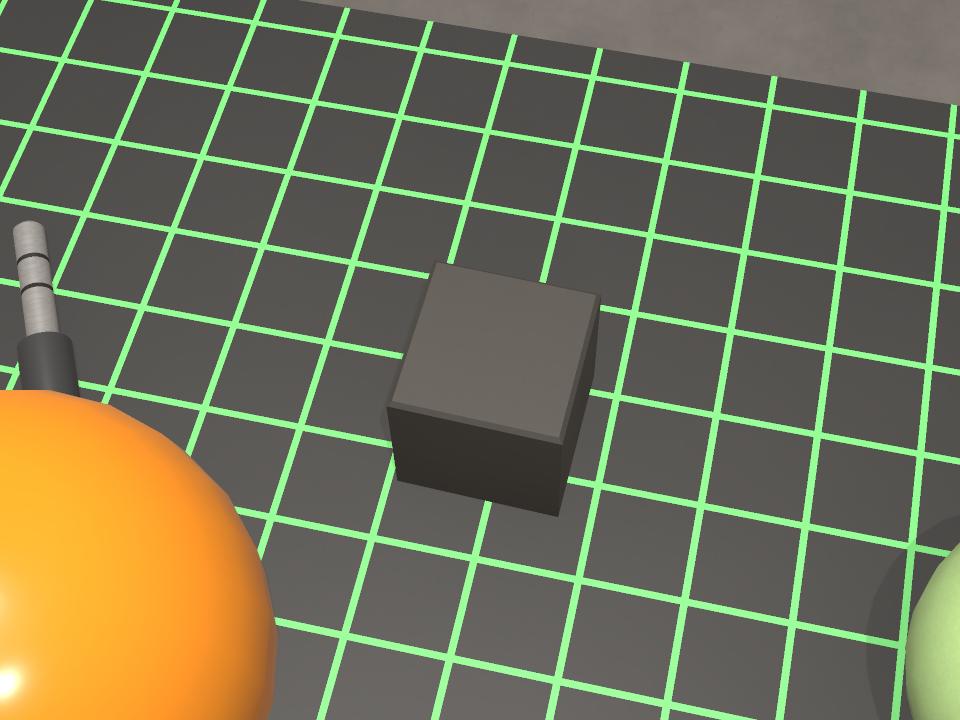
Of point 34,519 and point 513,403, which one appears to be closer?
point 34,519

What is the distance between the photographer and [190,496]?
0.760 ft

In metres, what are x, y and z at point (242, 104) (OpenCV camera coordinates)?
(-0.053, -0.057, 0.346)

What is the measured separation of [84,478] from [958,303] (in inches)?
7.22

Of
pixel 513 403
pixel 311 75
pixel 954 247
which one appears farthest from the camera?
pixel 311 75

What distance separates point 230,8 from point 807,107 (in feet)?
0.439

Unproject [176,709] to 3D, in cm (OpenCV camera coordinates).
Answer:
(-4.2, 4.8, 21.5)

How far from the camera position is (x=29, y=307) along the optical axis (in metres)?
0.311

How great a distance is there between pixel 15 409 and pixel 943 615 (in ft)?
0.474

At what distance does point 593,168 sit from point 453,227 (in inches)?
1.32

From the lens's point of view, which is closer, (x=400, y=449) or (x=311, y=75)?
(x=400, y=449)

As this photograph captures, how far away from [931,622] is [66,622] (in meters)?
0.131

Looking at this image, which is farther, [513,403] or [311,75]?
[311,75]

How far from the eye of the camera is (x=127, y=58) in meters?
0.354

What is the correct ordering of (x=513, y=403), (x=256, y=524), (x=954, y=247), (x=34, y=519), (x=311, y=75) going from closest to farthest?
(x=34, y=519) < (x=513, y=403) < (x=256, y=524) < (x=954, y=247) < (x=311, y=75)

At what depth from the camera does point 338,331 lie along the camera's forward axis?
1.037 ft

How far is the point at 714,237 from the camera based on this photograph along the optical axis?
326 millimetres

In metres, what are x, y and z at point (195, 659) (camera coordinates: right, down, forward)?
(-0.040, 0.042, 0.218)

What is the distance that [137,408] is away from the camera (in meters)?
0.308

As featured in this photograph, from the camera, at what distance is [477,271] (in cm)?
28.5

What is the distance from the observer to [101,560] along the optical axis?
213 millimetres

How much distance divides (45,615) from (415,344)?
9.2 cm

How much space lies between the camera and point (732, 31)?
4.733 feet
